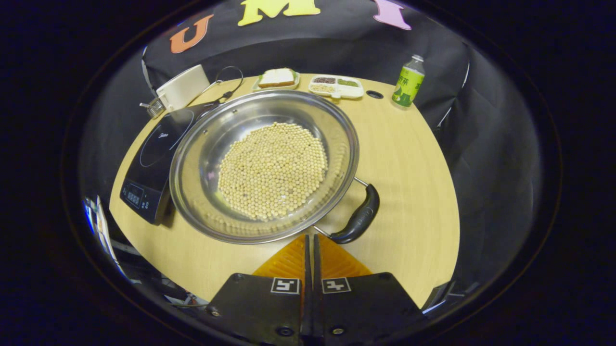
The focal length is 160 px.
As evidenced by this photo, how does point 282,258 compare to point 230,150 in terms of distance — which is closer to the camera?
point 282,258

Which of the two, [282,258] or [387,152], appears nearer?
[282,258]

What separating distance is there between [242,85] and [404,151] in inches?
23.12

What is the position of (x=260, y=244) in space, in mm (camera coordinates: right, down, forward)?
(-70, 110, 194)

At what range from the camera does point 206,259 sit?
0.174 meters

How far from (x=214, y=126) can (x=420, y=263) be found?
441 millimetres

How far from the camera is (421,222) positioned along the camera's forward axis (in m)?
0.200

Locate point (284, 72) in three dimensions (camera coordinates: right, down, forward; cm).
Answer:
(-8.4, -40.5, 41.3)

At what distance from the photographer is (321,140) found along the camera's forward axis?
0.237m

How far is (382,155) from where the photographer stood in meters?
0.269

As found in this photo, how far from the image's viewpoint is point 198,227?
13.3 centimetres

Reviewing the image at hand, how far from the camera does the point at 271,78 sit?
390mm

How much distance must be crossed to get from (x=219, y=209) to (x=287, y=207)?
0.098m

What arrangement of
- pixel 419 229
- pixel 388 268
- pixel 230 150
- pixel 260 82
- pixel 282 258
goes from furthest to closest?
1. pixel 260 82
2. pixel 230 150
3. pixel 419 229
4. pixel 388 268
5. pixel 282 258

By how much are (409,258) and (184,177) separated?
0.374 meters

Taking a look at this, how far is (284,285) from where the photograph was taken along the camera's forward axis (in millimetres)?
61

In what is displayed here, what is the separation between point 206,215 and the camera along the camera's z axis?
164 millimetres

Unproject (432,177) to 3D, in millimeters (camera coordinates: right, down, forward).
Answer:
(248, 1, 242)

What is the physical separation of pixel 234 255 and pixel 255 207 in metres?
0.093

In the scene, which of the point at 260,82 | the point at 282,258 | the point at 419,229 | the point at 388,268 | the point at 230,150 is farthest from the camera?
the point at 260,82

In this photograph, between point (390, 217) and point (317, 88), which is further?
point (317, 88)

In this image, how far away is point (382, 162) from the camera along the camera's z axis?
0.860 ft

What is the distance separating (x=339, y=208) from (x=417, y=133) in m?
0.297
